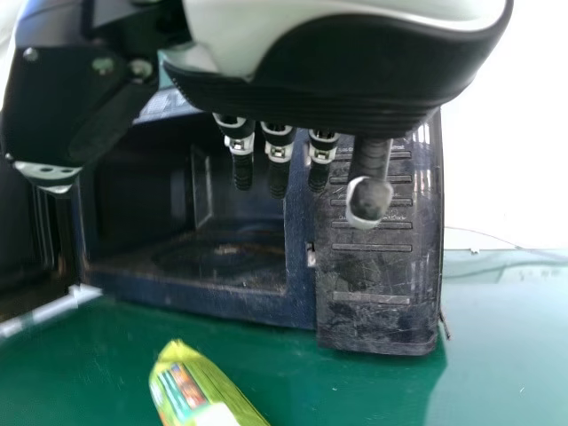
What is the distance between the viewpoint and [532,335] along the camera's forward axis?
0.289 metres

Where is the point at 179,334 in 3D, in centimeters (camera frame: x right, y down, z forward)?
(-13.2, 13.0, 31.2)

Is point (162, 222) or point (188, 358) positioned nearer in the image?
point (188, 358)

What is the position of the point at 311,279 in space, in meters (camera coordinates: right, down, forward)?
(0.003, 0.066, 0.301)

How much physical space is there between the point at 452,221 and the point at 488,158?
0.146 meters

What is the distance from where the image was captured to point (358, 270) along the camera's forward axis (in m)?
0.262

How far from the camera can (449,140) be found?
61.2 centimetres

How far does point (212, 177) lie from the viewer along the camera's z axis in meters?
0.646

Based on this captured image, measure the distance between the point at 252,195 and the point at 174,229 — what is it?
6.36 inches

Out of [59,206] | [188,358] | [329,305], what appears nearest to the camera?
[188,358]

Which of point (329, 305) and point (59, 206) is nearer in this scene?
point (329, 305)

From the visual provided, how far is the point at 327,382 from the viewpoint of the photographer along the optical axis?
0.245 m

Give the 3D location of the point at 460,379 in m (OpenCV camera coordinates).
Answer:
(0.126, 0.142, 0.237)

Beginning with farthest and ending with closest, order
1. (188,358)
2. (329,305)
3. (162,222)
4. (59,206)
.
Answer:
1. (162,222)
2. (59,206)
3. (329,305)
4. (188,358)

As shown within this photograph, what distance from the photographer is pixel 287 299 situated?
30.9cm

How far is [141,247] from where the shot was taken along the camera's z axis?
483 mm

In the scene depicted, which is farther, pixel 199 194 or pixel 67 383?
pixel 199 194

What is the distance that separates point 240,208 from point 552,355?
554 millimetres

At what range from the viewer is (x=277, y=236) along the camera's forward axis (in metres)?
0.586

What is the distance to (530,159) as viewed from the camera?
0.572 metres

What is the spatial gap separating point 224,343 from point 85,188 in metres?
0.293

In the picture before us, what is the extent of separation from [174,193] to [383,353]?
47.6 cm

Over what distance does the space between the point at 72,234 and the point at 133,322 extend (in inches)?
6.77
